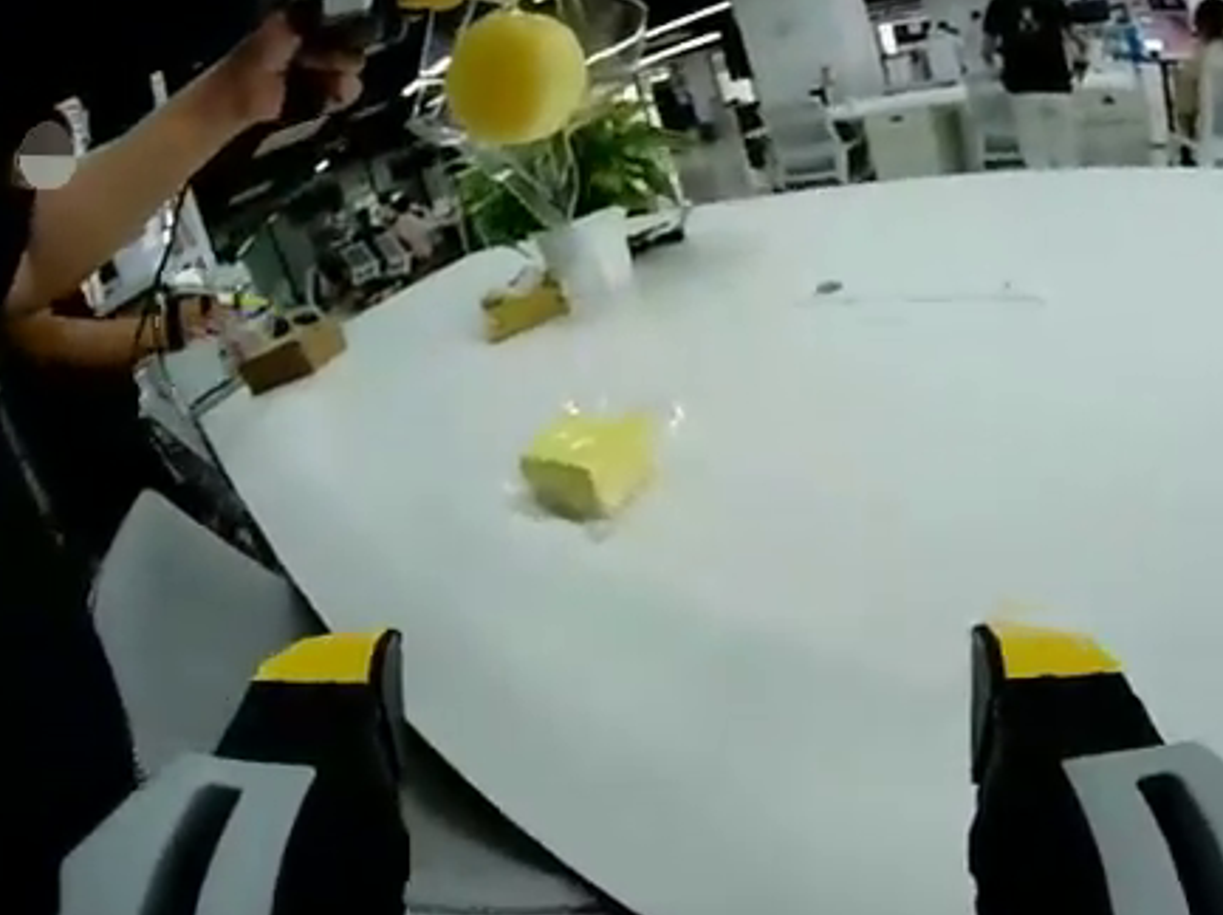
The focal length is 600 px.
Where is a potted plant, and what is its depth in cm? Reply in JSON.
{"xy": [588, 201], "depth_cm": 90.0}
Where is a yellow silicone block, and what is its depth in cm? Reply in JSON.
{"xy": [591, 464], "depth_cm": 39.7}
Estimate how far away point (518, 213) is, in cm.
91.8
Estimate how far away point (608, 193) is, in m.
0.88
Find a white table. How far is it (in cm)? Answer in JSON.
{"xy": [1131, 441], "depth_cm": 29.4}
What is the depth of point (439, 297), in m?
1.45
